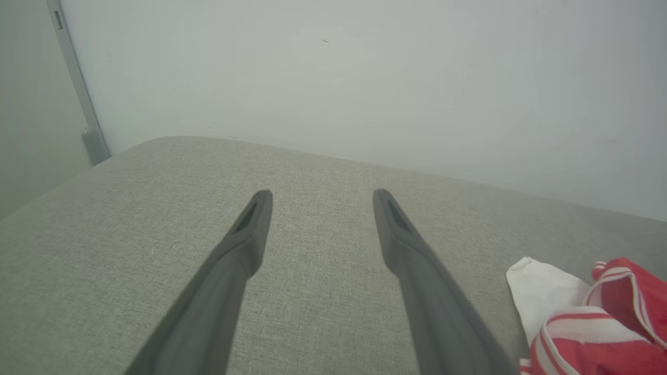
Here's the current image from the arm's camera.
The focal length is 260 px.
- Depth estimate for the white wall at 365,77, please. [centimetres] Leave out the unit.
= 52.3
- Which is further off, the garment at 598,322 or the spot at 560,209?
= spot at 560,209
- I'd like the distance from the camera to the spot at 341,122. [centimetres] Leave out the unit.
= 57.8
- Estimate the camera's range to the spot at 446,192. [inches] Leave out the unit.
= 14.3
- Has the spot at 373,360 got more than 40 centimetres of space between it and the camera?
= no
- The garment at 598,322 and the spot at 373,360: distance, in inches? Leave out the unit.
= 5.8
